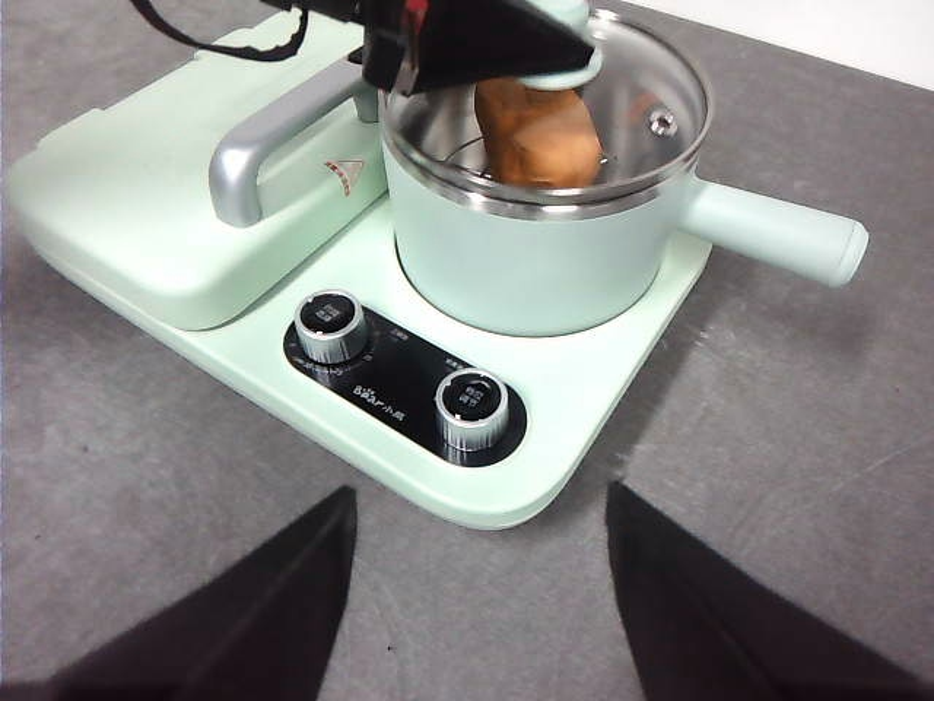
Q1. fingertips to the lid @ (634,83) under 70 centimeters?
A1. Yep

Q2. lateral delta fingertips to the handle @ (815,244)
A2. Approximately 15.1 centimeters to the right.

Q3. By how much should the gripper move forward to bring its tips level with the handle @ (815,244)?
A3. Looks like 19.1 centimeters.

